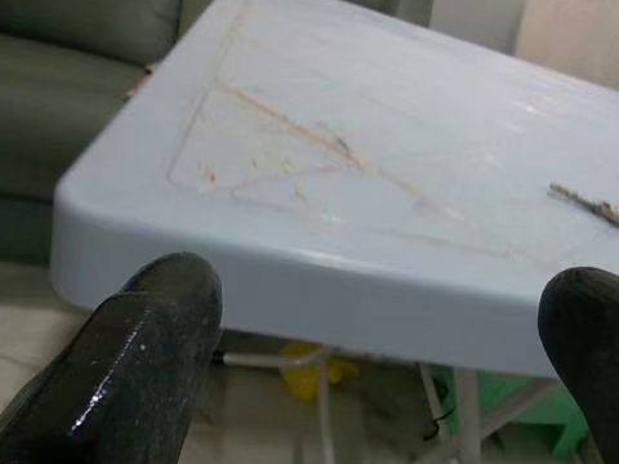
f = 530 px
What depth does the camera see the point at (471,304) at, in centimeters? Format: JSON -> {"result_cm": 21.4}
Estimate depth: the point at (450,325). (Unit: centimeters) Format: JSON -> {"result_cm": 21.7}
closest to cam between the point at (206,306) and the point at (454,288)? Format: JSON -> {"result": "point at (206,306)"}
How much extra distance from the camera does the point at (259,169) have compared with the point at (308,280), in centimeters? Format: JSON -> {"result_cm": 5.1}
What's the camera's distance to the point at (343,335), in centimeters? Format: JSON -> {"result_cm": 21.5}
